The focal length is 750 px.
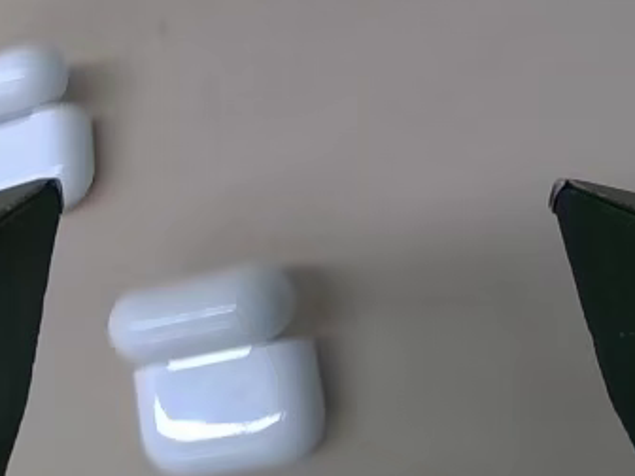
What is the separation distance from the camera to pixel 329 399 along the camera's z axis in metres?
0.19

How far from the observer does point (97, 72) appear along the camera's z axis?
9.31 inches

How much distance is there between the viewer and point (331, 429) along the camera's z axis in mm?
187

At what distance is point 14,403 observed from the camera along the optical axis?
8.0 cm

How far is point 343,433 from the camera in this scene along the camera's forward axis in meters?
0.19

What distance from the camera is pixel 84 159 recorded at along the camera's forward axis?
0.21 meters

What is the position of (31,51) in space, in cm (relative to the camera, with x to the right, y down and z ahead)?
(-8.8, -5.7, 21.6)

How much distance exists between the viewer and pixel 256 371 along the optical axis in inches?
7.36

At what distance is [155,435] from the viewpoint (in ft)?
0.62

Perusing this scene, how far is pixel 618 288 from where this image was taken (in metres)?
0.09

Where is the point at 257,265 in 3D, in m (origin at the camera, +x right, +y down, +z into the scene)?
(-0.015, 0.007, 0.188)
